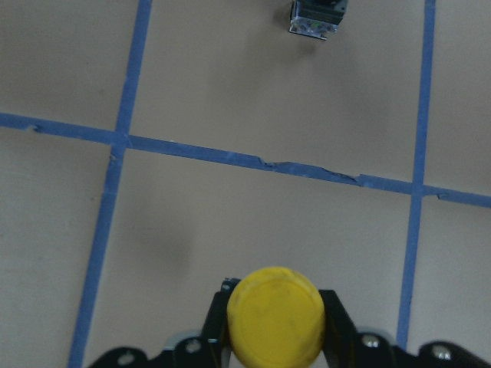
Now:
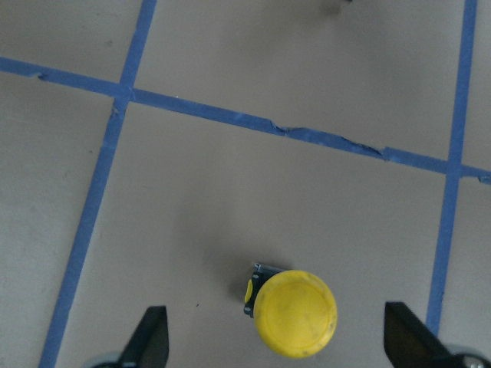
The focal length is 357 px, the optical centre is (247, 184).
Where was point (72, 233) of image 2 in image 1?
[83, 277]
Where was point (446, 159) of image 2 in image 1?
[410, 181]
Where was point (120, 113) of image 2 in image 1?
[118, 159]
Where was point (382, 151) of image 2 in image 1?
[357, 178]
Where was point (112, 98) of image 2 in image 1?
[109, 146]
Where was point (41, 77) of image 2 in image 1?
[37, 130]
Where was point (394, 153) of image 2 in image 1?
[368, 180]
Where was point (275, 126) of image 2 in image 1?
[263, 162]
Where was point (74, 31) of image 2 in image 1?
[63, 79]
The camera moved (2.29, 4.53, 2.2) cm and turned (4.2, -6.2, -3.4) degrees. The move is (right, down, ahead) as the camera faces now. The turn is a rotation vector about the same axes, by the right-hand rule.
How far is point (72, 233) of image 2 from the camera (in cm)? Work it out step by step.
In image 1: (83, 277)
Lens distortion: small
Corrected for the turn = (83, 277) rotated by (-4.2, 6.2, 3.4) degrees = (119, 292)
Parallax in y = 292 - 233 = 59 px
Pixels from centre = 292 - 184 = 108 px
Depth = (focal length * move down - pixels from centre * move ahead) / parallax = (357 * 4.53 - 108 * 2.2) / 59 = (1617.21 - 237.6) / 59 = 1379.61 / 59 = 23.4 cm
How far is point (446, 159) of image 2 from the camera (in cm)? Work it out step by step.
In image 1: (410, 181)
Lens distortion: small
Corrected for the turn = (410, 181) rotated by (-4.2, 6.2, 3.4) degrees = (459, 219)
Parallax in y = 219 - 159 = 60 px
Pixels from centre = 219 - 184 = 35 px
Depth = (focal length * move down - pixels from centre * move ahead) / parallax = (357 * 4.53 - 35 * 2.2) / 60 = (1617.21 - 77) / 60 = 1540.21 / 60 = 25.7 cm
